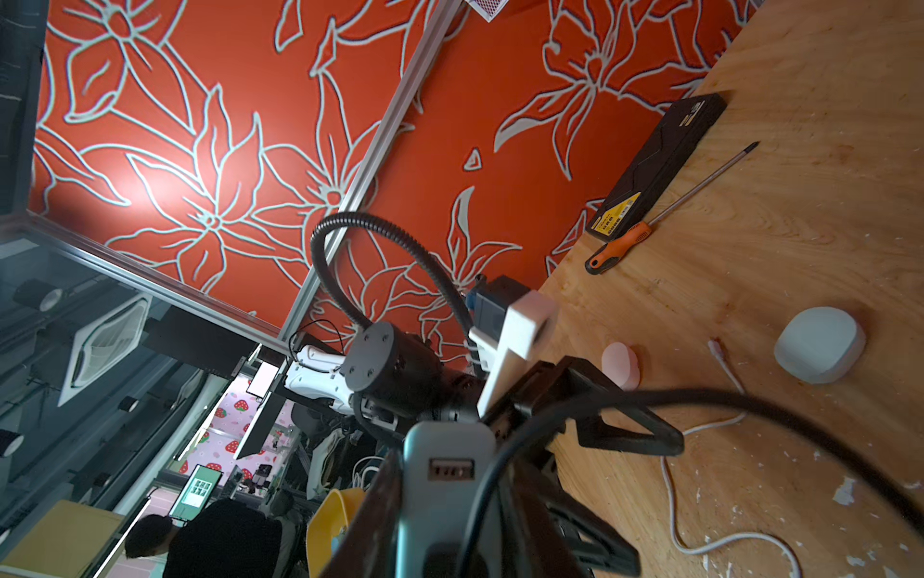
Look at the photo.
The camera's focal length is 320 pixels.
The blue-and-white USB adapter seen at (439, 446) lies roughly 0.011 metres from the fingertips.
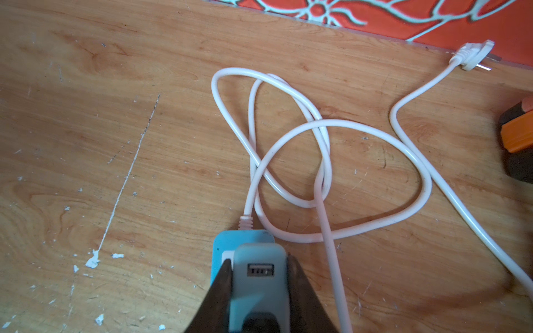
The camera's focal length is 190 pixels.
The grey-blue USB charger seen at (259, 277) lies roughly 0.009 metres from the fingertips.
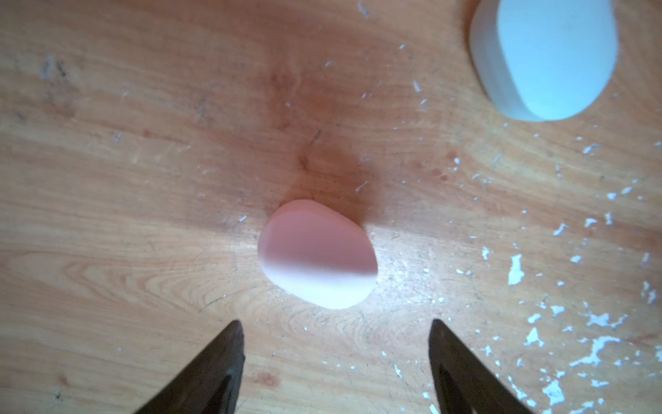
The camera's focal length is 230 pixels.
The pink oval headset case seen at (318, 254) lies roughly 0.031 metres from the fingertips.
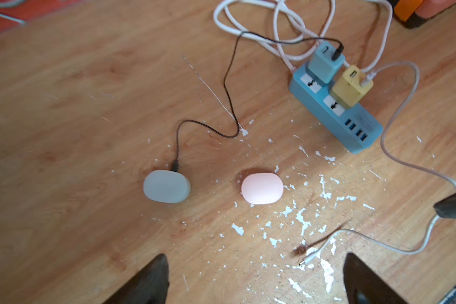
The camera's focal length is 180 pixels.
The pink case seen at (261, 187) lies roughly 0.160 metres from the fingertips.
